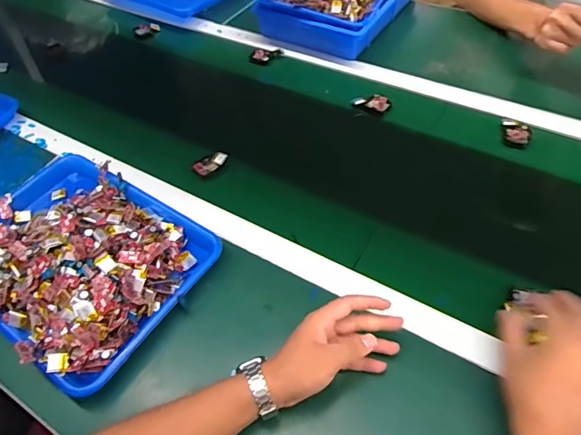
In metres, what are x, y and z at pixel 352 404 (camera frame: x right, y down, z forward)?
(0.065, 0.199, 0.466)

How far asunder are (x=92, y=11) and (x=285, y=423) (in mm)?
1241

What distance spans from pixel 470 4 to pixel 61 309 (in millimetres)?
961

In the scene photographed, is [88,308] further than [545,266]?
No

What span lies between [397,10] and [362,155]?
0.31 meters

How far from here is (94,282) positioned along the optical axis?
50.1 cm

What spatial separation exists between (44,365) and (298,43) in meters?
0.70

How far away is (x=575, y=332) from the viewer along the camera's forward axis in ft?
1.36

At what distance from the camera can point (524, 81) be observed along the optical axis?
0.84 metres

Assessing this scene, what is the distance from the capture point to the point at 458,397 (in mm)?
457

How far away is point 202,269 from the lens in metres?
0.54

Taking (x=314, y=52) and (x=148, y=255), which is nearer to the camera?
(x=148, y=255)

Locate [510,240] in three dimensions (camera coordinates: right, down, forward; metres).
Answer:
(0.543, 0.058, 1.117)

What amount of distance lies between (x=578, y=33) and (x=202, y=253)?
674 millimetres

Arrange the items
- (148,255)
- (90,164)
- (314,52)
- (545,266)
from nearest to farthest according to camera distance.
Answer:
1. (148,255)
2. (90,164)
3. (314,52)
4. (545,266)

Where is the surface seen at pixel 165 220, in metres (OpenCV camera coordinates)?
(-0.175, 0.004, 0.597)

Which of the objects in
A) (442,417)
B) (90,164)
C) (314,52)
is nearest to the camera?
(442,417)

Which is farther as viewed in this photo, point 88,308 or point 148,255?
point 148,255

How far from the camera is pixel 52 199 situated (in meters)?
0.63

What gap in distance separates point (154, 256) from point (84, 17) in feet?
3.26

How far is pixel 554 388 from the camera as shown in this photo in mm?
398

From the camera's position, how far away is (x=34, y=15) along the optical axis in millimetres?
1254

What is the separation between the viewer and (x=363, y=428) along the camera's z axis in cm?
45.3
